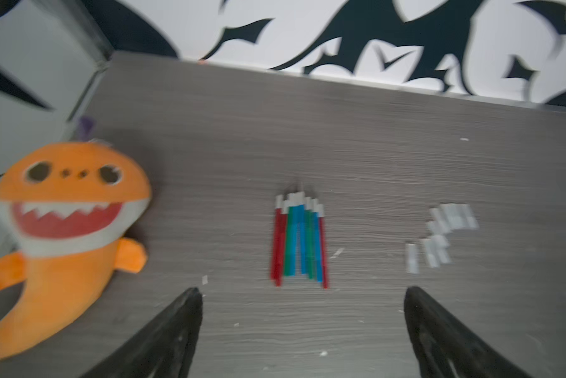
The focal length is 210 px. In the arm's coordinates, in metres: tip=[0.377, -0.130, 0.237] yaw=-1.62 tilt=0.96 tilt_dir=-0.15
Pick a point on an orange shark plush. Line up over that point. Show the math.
Orange shark plush: at (70, 197)
Spot straight below the gripper: (277, 301)
Error right in the picture ≈ -0.226 m
Error up in the picture ≈ 0.091 m
Picture right, in the arm's axes = (cos(yaw), sin(yaw)) = (cos(-1.62), sin(-1.62)) = (-0.049, -0.999)
Picture up, in the arm's axes = (-sin(yaw), cos(yaw)) = (0.999, -0.049)
Move = error right · picture right + error up · picture up = -0.226 · (-0.049, -0.999) + 0.091 · (0.999, -0.049) = (0.102, 0.221) m
New position = tip + move = (0.377, -0.130) + (0.102, 0.221) = (0.479, 0.091) m
Length of the move = √(0.102² + 0.221²) = 0.243 m
Already lined up (within 0.02 m)? 0.243 ≥ 0.02, so no
